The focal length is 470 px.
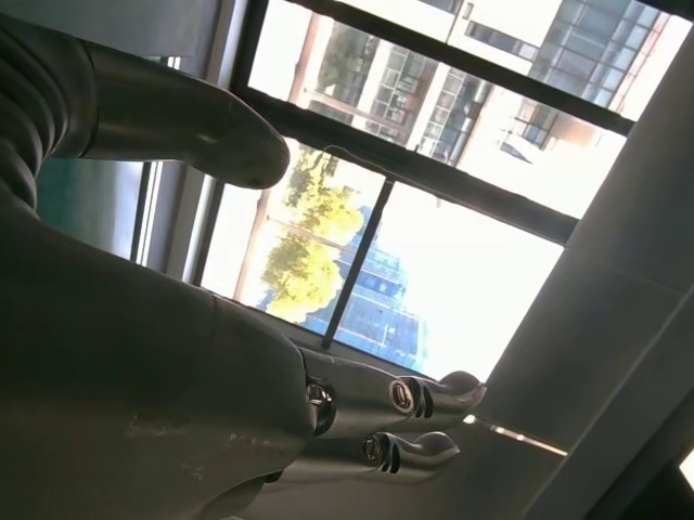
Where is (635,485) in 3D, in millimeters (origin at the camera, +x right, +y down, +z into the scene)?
(1369, 1071, 2148)

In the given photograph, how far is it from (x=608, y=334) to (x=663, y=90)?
1080mm

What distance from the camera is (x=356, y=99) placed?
223.9 cm

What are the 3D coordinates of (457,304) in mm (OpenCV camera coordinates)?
(576, 236, 2428)

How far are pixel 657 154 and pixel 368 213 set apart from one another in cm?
128.3

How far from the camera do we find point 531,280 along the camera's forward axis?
2.326 meters

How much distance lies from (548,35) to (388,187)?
0.957 meters

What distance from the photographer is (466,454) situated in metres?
2.477

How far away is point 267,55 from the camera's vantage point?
2.240m

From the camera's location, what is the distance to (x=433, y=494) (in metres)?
2.563

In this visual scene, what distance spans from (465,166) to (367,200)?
50.4 cm

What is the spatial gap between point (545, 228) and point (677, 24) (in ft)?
3.200

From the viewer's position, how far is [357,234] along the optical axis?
2.383 meters

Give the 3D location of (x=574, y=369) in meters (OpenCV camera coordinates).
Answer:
(1.111, 0.538, 2.242)

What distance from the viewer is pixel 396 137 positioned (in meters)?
2.256

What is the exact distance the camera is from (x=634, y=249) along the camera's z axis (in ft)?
6.680

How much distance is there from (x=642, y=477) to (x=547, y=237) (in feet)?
3.974

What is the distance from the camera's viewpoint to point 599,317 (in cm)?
215.0
